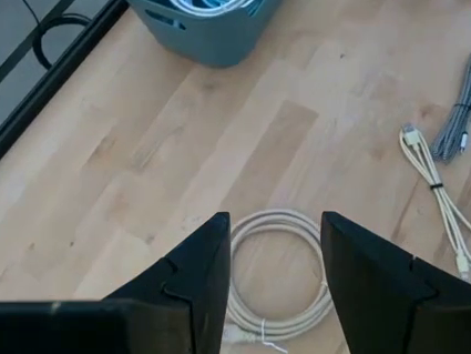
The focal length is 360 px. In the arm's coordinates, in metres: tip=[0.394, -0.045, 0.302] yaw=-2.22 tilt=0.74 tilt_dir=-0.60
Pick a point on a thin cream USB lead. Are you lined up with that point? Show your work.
Thin cream USB lead: at (443, 195)
Going straight down, the gripper lands at: (267, 287)
Error right in the image ≈ 0.205 m
Error up in the image ≈ 0.095 m
Image right, in the arm's axes = (cos(yaw), sin(yaw)) = (cos(-2.22), sin(-2.22)) = (-0.605, -0.797)
Image up, in the arm's axes = (-sin(yaw), cos(yaw)) = (0.797, -0.605)
Move = error right × image right + error up × image up = 0.205 × (-0.605, -0.797) + 0.095 × (0.797, -0.605) = (-0.048, -0.221) m
Goal = tip + move = (0.394, -0.045) + (-0.048, -0.221) = (0.346, -0.266) m
Distance to move = √((-0.048)² + (-0.221)²) = 0.226 m
Lined up (within 0.02 m)? 0.226 ≥ 0.02, so no
